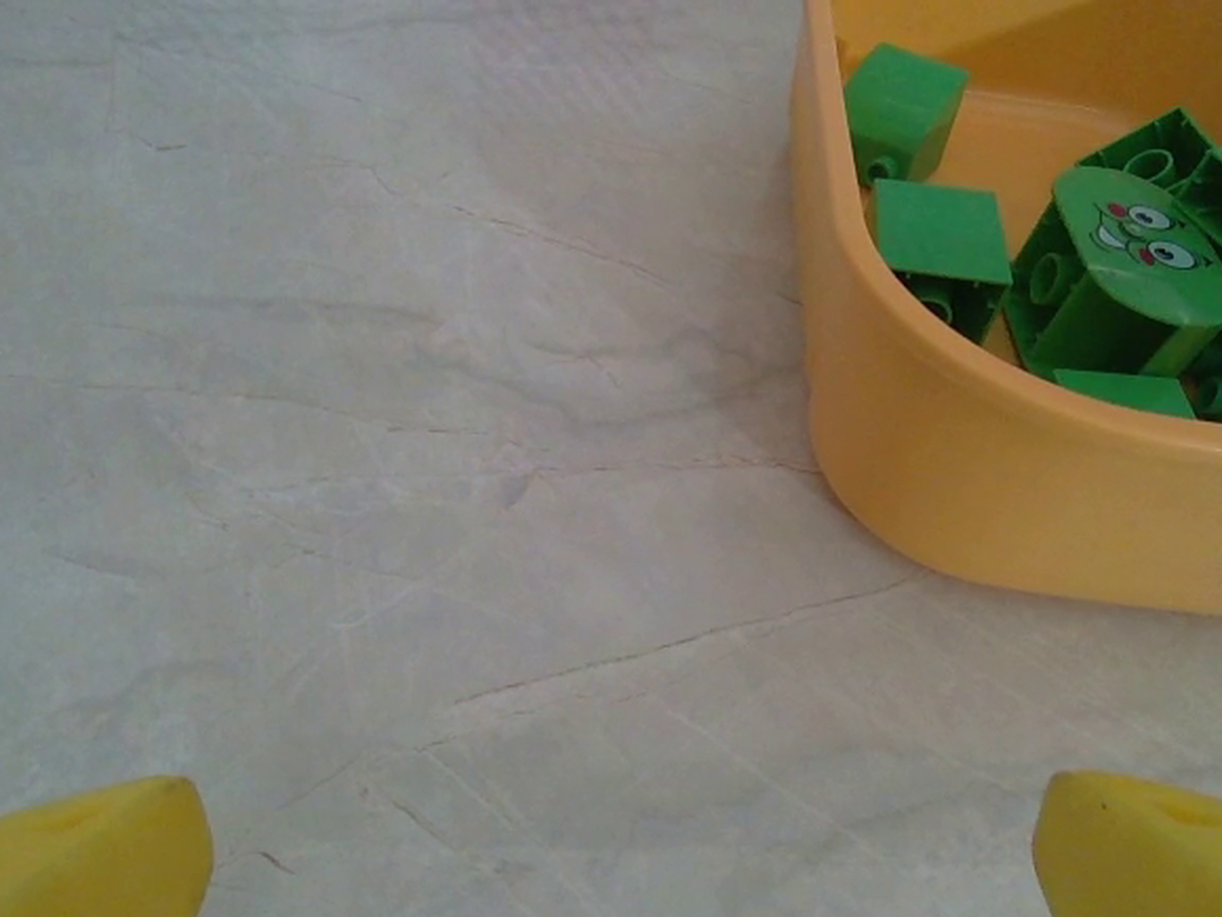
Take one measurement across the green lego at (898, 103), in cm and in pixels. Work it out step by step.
Real size: about 4.1 cm
Edge pixels: (873, 181), (915, 55)
Size in pixels = sqrt((915 - 873)^2 + (181 - 55)^2) = 133 px
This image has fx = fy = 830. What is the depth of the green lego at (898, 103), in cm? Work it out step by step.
Depth = focal length * real size / size in pixels = 830 * 4.1 / 133 = 25.6 cm
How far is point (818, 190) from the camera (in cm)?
17.6
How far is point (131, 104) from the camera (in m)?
0.28
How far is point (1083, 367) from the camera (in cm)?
20.5
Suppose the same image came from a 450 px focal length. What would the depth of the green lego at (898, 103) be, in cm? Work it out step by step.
Depth = focal length * real size / size in pixels = 450 * 4.1 / 133 = 13.9 cm
